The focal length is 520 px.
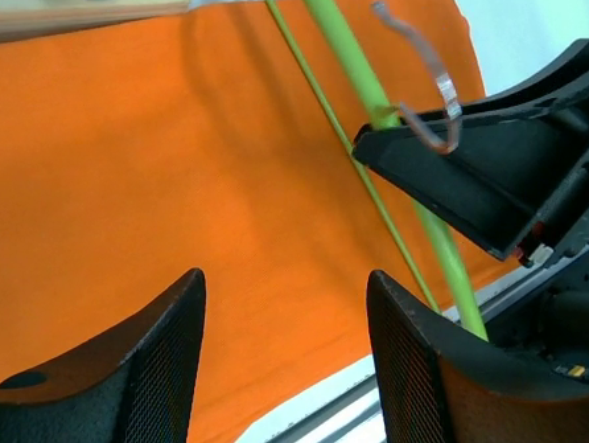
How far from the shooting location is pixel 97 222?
10.89 inches

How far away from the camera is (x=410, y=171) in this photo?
0.231m

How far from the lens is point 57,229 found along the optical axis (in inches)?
10.57

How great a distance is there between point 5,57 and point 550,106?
0.825 feet

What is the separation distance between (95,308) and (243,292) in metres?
0.084

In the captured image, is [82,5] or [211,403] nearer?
[82,5]

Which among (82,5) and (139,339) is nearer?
(139,339)

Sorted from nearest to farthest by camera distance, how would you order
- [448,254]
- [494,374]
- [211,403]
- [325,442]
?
[494,374]
[448,254]
[211,403]
[325,442]

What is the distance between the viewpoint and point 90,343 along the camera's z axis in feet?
0.313

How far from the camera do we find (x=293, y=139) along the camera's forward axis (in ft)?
1.061

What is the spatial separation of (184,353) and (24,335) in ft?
0.612

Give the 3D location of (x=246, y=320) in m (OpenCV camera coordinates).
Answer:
(-0.029, 0.060, 0.312)

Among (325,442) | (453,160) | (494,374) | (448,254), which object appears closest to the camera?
(494,374)

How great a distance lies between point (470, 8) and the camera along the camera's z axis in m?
0.421

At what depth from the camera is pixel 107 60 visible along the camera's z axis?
0.275 metres

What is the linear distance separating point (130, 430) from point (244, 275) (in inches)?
9.17

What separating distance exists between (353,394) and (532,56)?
32.6cm

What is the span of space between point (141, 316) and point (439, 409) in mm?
64

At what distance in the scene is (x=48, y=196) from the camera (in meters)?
0.267

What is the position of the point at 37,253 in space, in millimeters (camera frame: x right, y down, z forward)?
(-132, 16, 265)

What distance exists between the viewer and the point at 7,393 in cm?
6.8

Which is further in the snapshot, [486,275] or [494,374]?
[486,275]

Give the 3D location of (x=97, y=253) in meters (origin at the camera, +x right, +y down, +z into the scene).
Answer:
(-0.105, 0.017, 0.277)
